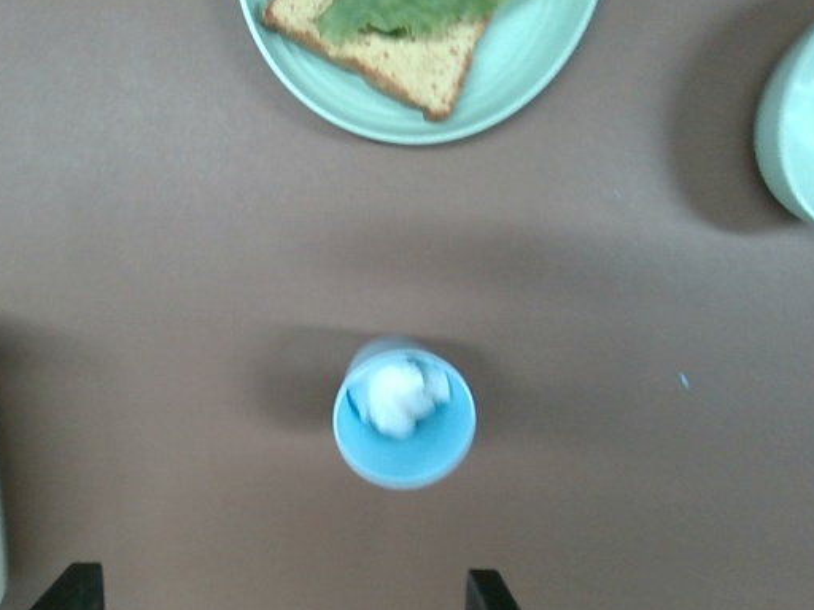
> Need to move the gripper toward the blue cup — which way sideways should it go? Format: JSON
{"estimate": "right"}
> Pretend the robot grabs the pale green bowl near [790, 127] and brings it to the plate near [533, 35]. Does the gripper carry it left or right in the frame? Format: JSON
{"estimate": "left"}
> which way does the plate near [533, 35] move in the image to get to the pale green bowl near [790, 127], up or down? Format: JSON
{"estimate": "down"}
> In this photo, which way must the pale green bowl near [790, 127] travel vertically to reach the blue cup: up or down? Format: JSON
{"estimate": "down"}
